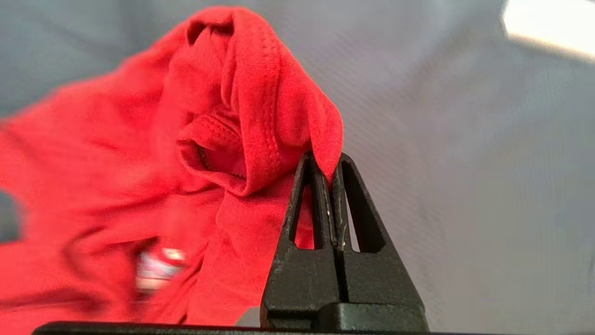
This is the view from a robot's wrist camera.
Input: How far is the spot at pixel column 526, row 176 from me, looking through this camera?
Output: 33.6 centimetres
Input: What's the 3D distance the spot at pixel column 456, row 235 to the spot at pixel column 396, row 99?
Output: 16.5 centimetres
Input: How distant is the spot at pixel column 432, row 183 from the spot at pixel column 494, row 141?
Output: 8.8 centimetres
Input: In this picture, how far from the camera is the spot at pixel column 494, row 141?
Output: 33.2 centimetres
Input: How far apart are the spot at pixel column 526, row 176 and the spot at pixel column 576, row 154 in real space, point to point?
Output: 6.8 centimetres
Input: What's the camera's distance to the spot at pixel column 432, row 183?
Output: 32.5 centimetres
